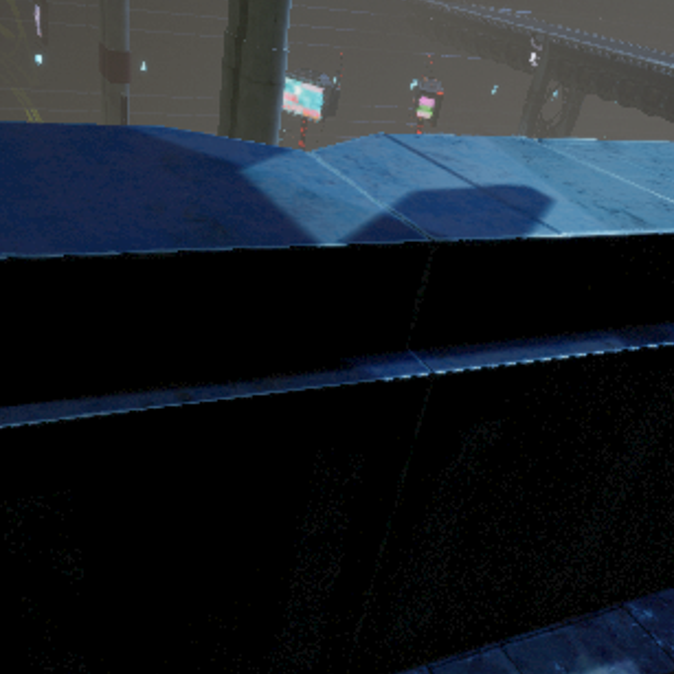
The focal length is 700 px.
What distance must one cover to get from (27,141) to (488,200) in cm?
157

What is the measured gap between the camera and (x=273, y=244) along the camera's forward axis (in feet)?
6.32

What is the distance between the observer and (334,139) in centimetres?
4871

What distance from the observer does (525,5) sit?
168 feet

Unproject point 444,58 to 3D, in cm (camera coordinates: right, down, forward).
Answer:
(663, -1741, 4972)

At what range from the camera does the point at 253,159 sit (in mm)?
2617

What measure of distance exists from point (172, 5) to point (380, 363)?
1697 inches

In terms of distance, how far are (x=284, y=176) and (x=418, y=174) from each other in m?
0.56

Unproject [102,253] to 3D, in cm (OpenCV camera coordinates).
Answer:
(-57, -19, 170)

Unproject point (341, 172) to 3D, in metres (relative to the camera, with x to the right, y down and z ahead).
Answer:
(0.00, -0.56, 2.64)

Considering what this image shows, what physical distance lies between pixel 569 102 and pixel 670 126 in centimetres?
2695

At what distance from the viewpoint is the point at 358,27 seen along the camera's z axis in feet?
151

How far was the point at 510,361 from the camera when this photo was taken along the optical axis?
2354mm

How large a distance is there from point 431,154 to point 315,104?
3132 cm

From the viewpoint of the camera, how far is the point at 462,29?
4233 cm

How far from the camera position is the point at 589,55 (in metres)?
34.5

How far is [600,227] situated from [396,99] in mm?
49494

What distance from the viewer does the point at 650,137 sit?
61670 mm
